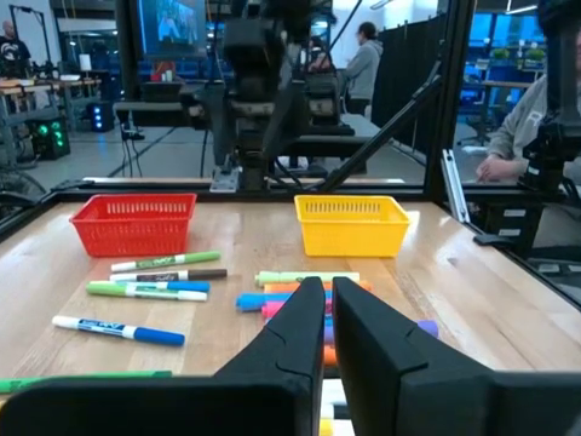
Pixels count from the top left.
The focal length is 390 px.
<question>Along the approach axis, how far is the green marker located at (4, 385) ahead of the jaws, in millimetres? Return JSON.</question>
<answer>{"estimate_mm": 144}</answer>
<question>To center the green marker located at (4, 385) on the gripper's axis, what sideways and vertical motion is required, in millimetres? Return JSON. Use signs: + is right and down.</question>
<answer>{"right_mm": -231, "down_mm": 169}</answer>
